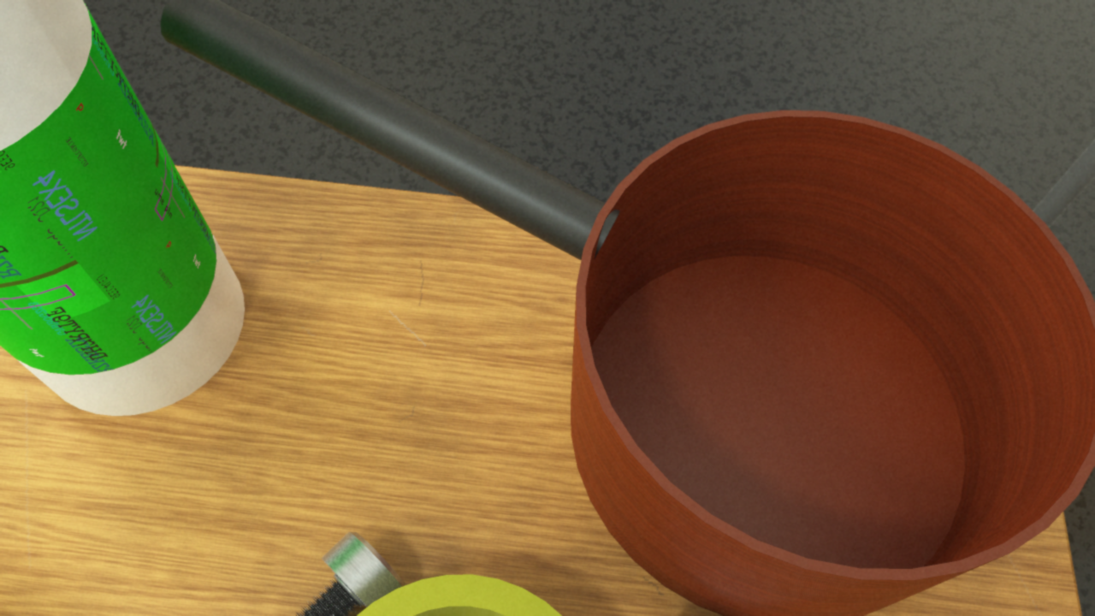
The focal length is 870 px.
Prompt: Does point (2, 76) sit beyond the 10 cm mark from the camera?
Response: yep

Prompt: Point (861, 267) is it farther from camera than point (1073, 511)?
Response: nope

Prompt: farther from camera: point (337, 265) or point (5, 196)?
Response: point (337, 265)

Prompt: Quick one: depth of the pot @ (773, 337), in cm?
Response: 37.7

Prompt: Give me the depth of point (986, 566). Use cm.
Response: 33.4

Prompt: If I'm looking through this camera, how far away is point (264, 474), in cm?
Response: 34.6

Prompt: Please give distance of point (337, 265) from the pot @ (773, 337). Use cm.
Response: 19.8

